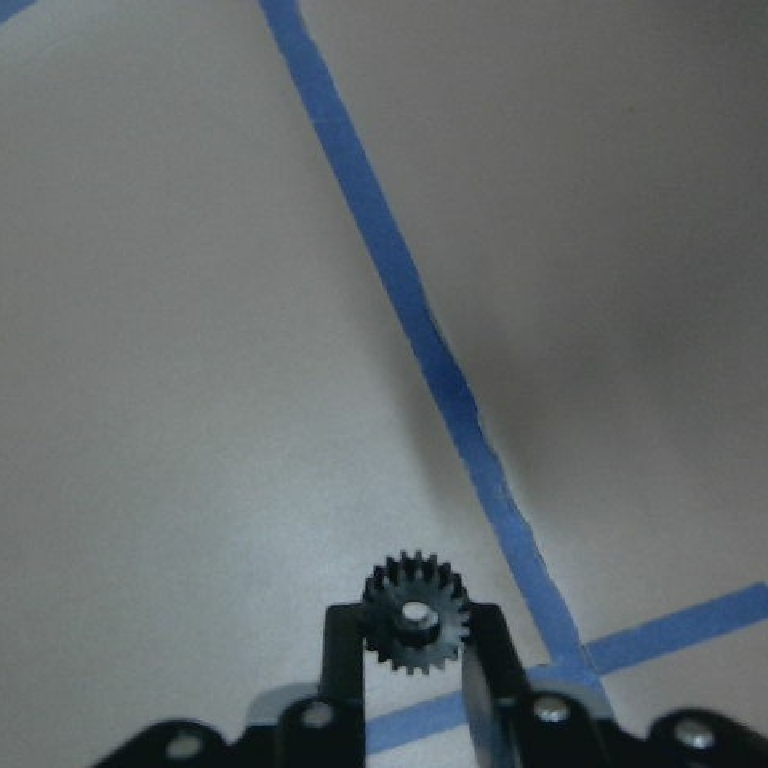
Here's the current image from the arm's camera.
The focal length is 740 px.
For alignment with the small dark bearing gear, how much vertical motion in the tool frame does the gripper need?

I'd say 1.0 cm up.

